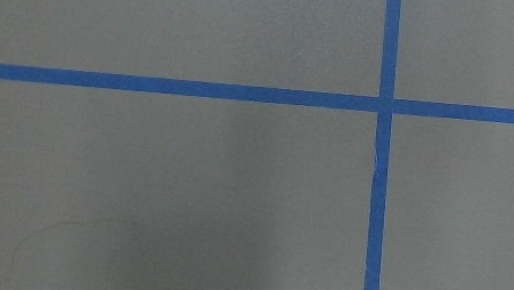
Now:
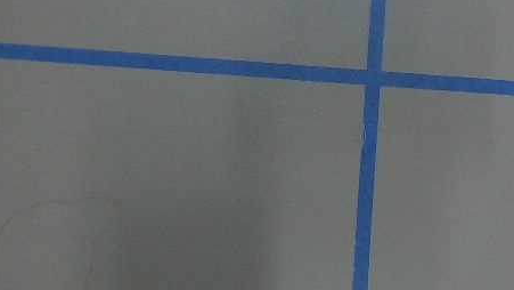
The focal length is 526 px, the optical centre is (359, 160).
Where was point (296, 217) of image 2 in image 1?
[308, 241]
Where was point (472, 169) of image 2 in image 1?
[480, 196]
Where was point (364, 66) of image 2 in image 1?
[377, 94]
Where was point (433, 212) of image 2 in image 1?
[442, 238]
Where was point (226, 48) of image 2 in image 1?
[241, 74]
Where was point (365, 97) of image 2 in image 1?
[377, 124]
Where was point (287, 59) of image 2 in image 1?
[301, 86]
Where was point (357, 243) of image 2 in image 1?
[367, 268]
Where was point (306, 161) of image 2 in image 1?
[318, 186]
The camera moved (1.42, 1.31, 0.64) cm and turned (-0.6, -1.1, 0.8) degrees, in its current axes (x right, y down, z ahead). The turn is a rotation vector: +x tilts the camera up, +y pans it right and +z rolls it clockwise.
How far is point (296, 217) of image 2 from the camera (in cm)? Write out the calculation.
Same point in image 1: (308, 241)
Lens distortion: small
Corrected for the turn = (308, 241) rotated by (0.6, 1.1, -0.8) degrees = (319, 236)
Parallax in x = 319 - 296 = 23 px
Pixels from centre = 319 - 359 = -40 px
Depth = (focal length · move right - pixels from centre · move ahead) / parallax = (526 · 1.42 - (-40) · 0.64) / 23 = (746.92 - (-25.6)) / 23 = 772.52 / 23 = 33.6 cm
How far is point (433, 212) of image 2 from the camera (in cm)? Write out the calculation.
Same point in image 1: (442, 238)
Lens distortion: small
Corrected for the turn = (442, 238) rotated by (0.6, 1.1, -0.8) degrees = (453, 231)
Parallax in x = 453 - 433 = 20 px
Pixels from centre = 453 - 359 = 94 px
Depth = (focal length · move right - pixels from centre · move ahead) / parallax = (526 · 1.42 - 94 · 0.64) / 20 = (746.92 - 60.16) / 20 = 686.76 / 20 = 34.3 cm
